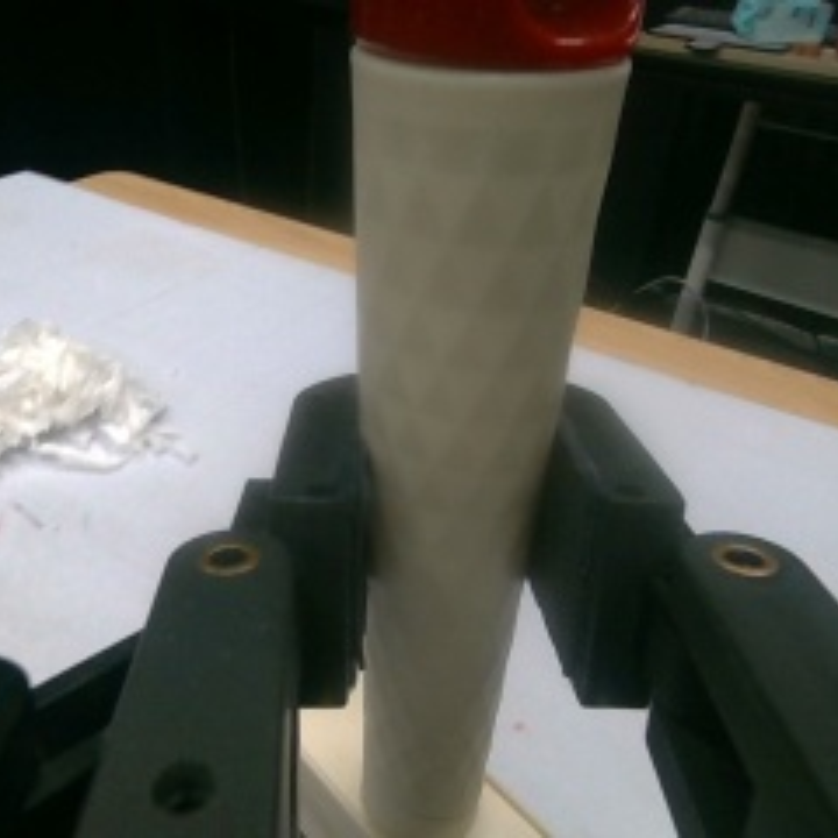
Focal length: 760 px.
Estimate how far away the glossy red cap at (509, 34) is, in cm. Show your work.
True span ≈ 2.2 cm
Edges: (357, 34), (633, 34)
Span in the image = 633 − 357 = 276 px
Distance = focal length × true span / span in the image = 760 × 2.2 / 276 = 6.1 cm
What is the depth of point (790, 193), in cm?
149.4
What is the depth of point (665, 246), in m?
1.710
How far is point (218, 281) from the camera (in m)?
0.517
